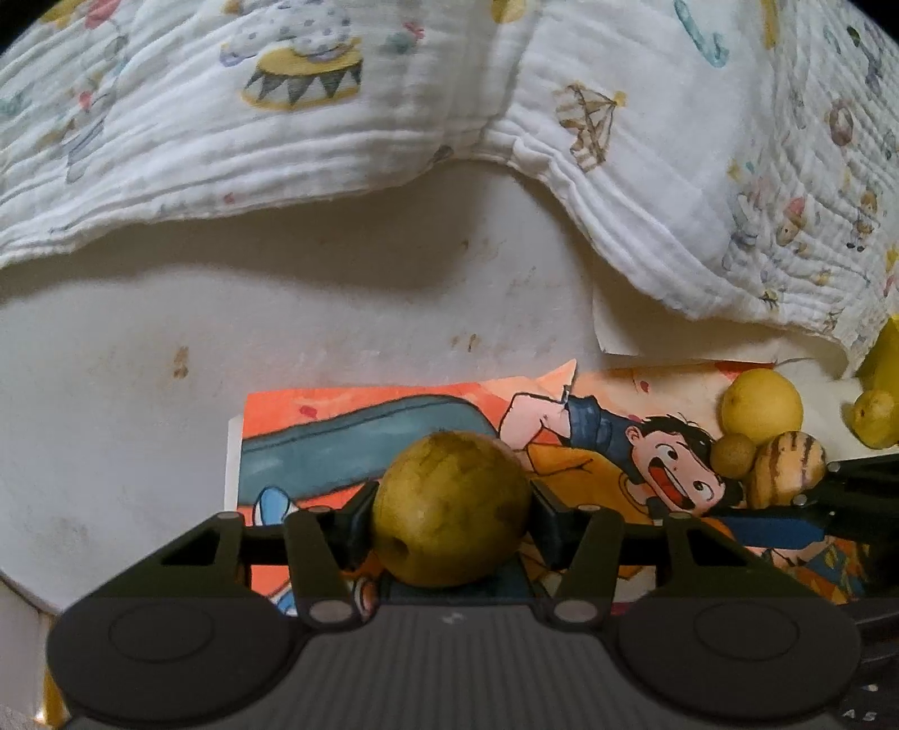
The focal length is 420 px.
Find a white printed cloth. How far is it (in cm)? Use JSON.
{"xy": [349, 129], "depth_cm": 10.1}
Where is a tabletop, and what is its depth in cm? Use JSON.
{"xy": [315, 348], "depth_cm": 19.1}
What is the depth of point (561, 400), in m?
0.223
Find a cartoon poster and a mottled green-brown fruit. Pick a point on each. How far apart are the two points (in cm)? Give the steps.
Cartoon poster: pixel (596, 433), depth ≈ 21.5 cm
Mottled green-brown fruit: pixel (450, 509), depth ≈ 11.6 cm
Offset across the image ≈ 7.9 cm
Depth offset = 21.5 - 11.6 = 9.9 cm
Distance = √(offset across the image² + depth offset²) = √(7.9² + 9.9²) = 12.7 cm
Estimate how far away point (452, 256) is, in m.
0.177
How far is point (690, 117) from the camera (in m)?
0.086
